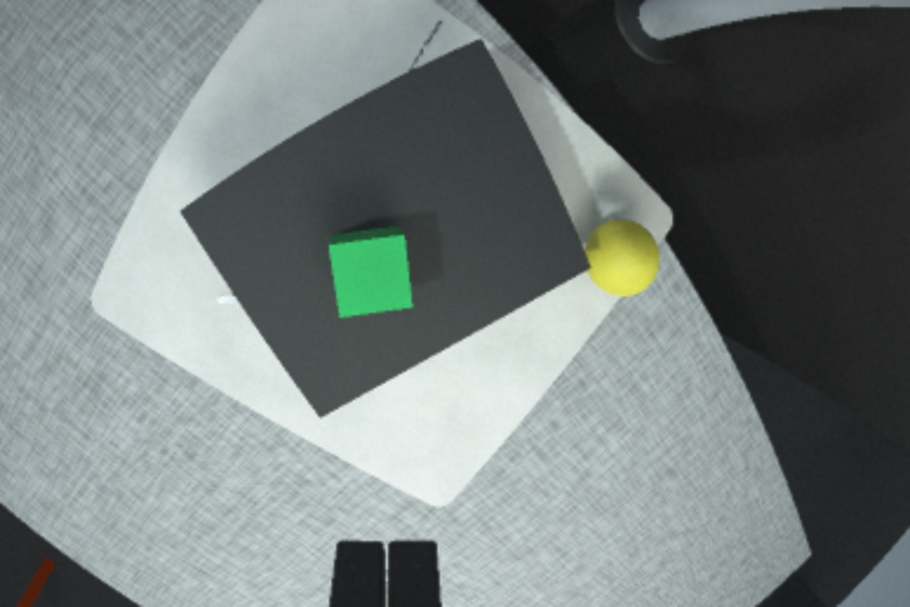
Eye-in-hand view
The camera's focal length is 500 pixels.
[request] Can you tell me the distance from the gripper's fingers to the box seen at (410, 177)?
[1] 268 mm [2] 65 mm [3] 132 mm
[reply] [1]
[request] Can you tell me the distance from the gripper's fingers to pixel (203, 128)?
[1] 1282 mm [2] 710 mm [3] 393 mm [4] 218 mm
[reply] [3]
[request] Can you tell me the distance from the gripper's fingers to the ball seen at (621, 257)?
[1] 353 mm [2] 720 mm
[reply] [1]
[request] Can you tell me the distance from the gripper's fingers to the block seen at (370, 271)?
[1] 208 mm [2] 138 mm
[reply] [1]
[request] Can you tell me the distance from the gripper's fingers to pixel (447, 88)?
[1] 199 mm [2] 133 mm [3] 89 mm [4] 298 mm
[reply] [4]
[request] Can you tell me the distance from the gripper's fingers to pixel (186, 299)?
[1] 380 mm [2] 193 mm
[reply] [1]
